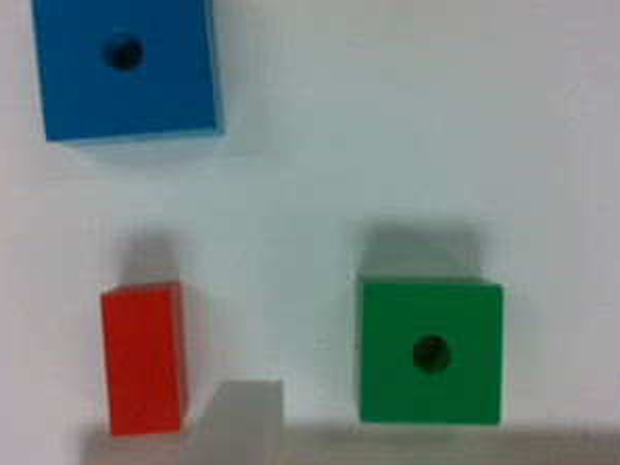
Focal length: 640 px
[request] If you measured straight from the spot at pixel (x=42, y=236) to the spot at pixel (x=552, y=407) with a ruler, what would you get in centimeters?
[reply] about 24.3 cm
[request] Say how far the spot at pixel (x=406, y=420) is from the spot at pixel (x=391, y=163). Measure in centimeters.
[reply] about 11.2 cm
[request] Report the depth value at the spot at pixel (x=176, y=280). Measure in centimeters.
[reply] about 28.9 cm
[request] is the camera less than 13 cm away from the spot at pixel (x=113, y=174)
(Y/N)
[reply] N
[request] 40 cm: is the spot at pixel (x=406, y=420) farther than that from the camera? (Y/N)
[reply] N
[request] What depth does the camera see the spot at pixel (x=391, y=163) at in centimeters?
[reply] about 29.0 cm
[request] What's the depth to the spot at pixel (x=552, y=407) in centimeters?
[reply] about 29.5 cm
[request] How far into the scene is the spot at pixel (x=90, y=295), counting from the camera in centimeters?
[reply] about 28.8 cm
